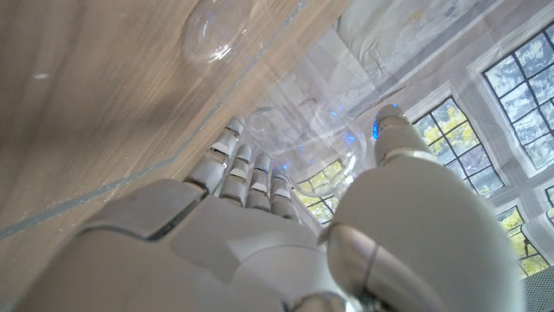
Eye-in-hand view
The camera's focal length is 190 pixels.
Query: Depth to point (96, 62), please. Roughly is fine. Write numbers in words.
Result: Nine centimetres.
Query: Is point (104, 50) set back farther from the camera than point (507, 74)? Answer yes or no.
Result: No.
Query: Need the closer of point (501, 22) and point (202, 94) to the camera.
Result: Point (202, 94).
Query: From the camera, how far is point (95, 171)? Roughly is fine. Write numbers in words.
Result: Seventeen centimetres.
